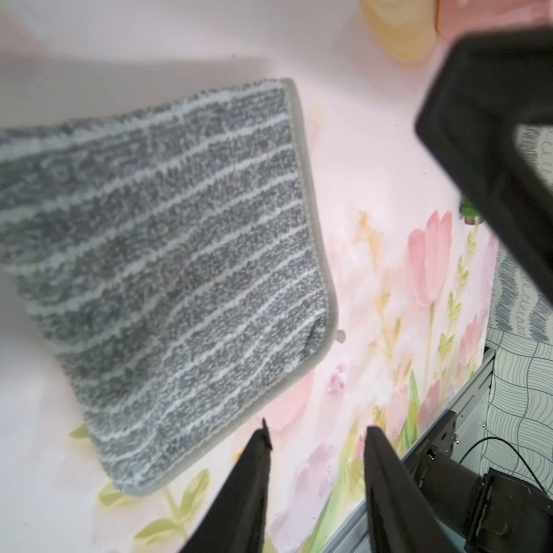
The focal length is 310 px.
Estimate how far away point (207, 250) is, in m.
0.127
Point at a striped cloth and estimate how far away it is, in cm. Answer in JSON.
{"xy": [146, 215], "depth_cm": 10.7}
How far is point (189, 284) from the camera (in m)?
0.126
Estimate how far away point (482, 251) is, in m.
0.449
